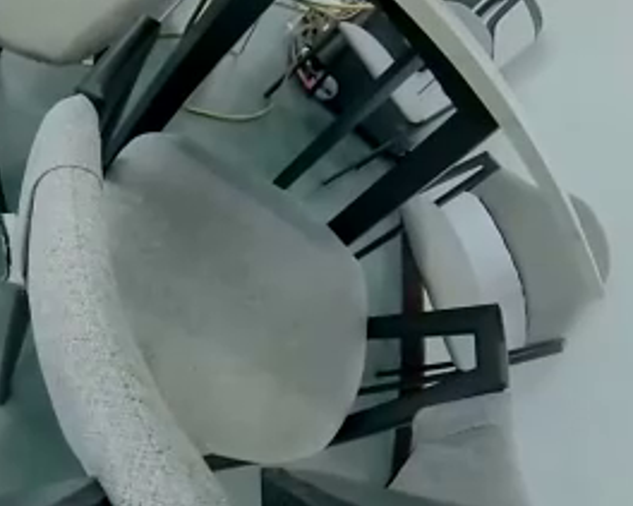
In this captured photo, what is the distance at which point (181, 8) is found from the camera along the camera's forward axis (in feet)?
4.469

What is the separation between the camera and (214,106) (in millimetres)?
1228

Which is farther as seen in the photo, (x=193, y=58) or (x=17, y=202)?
(x=17, y=202)

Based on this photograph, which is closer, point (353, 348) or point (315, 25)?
point (353, 348)

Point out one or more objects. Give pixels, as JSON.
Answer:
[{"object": "backrest", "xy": [133, 370]}]

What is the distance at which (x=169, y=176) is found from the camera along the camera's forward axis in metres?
0.398

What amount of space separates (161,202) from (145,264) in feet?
0.264

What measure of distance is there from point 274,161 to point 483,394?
1.101 m

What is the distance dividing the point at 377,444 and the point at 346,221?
0.898m

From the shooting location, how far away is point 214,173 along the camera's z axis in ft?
1.469

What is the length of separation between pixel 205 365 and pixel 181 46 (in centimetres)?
38.8

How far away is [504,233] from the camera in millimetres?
1107

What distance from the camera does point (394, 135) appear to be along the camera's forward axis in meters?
1.881

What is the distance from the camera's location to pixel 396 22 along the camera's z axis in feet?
1.515

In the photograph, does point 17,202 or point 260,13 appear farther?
point 17,202

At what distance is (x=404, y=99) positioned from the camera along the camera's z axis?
1.302 meters

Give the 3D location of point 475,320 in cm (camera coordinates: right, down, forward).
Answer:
(20.6, 8.1, 47.5)

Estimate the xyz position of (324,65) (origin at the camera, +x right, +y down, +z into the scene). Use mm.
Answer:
(77, -864, 1667)
